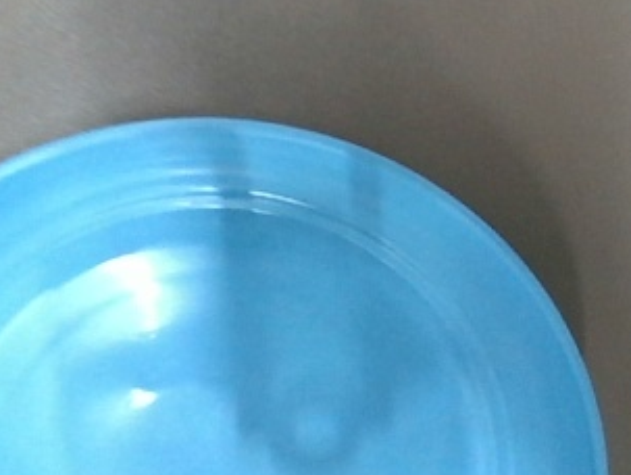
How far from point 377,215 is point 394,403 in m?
0.052

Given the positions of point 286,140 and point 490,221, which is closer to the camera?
point 286,140

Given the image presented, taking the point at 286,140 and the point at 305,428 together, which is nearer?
the point at 286,140

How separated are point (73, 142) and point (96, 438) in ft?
0.256

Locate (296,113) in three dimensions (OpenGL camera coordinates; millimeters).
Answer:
(-5, 31, -204)

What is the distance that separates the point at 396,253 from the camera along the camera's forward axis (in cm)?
19.9

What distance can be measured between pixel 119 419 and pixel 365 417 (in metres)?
0.063

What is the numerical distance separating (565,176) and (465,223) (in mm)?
42

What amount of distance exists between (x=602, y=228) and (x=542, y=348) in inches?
1.57

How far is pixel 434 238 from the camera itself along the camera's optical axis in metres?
0.194

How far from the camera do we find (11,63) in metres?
0.196

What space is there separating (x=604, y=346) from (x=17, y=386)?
0.155 meters

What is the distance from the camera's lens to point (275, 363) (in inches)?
8.15

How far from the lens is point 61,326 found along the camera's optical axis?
0.658ft

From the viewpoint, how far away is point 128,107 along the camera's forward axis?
0.200 metres

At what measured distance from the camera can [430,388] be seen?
21.0 centimetres

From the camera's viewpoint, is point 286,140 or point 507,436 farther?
point 507,436

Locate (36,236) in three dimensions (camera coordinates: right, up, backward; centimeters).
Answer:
(-6.5, 0.0, -19.1)

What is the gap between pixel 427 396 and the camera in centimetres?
21.0

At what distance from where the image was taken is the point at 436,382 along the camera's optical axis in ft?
0.688

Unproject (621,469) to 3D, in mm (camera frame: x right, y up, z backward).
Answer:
(87, -66, -224)
